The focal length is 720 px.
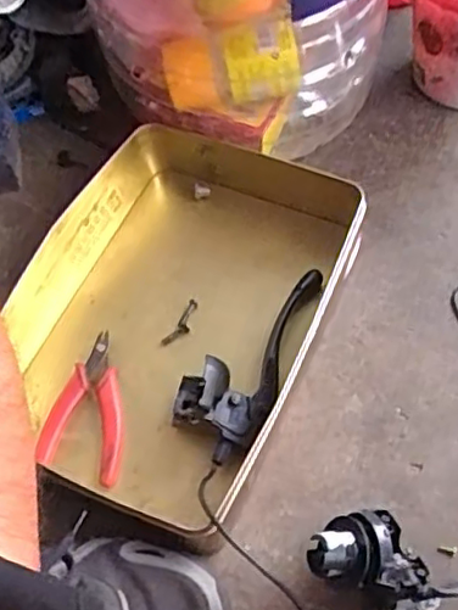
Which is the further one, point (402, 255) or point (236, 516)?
point (402, 255)

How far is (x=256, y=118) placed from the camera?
0.612 meters

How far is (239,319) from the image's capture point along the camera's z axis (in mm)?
590

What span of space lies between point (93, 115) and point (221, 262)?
19.1 cm

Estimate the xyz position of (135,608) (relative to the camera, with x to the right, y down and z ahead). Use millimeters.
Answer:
(-57, 188, 438)

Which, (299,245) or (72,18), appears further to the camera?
(72,18)

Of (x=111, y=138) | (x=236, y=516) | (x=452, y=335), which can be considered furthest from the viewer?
(x=111, y=138)

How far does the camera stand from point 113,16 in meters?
0.573

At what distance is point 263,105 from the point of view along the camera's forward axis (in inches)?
23.74

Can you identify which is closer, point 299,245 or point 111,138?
point 299,245

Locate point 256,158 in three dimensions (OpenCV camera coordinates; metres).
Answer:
(0.024, -0.120, 0.605)

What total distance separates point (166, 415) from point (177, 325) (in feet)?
0.258

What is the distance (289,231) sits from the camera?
2.104 ft

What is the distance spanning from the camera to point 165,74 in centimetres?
58.4

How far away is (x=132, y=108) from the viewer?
64.6cm

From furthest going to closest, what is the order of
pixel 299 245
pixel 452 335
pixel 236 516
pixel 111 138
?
pixel 111 138 → pixel 299 245 → pixel 452 335 → pixel 236 516

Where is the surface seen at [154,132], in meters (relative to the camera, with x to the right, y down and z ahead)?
(-0.062, -0.146, 0.633)

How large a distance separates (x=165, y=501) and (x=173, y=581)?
8.2 centimetres

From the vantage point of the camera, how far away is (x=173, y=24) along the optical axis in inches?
21.49

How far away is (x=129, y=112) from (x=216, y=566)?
1.324 feet

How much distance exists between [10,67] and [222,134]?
0.802 feet

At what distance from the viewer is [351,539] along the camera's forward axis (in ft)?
1.394

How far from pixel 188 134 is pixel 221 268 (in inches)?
4.54
